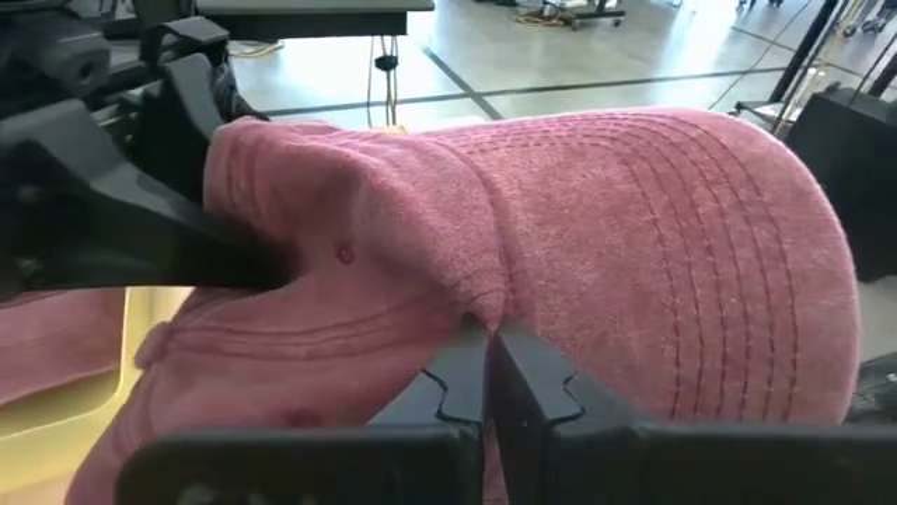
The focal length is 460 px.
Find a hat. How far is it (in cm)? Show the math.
Location: (627, 226)
Endpoints: (179, 311), (844, 238)
Size in the image = √((844 - 179)² + (311 - 238)²) = 669 px
True size ≈ 19.6 cm
Depth = focal length × true size / size in the image = 460 × 19.6 / 669 = 13.5 cm
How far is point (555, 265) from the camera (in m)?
0.12
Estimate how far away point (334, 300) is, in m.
0.12
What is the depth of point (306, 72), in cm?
299.9
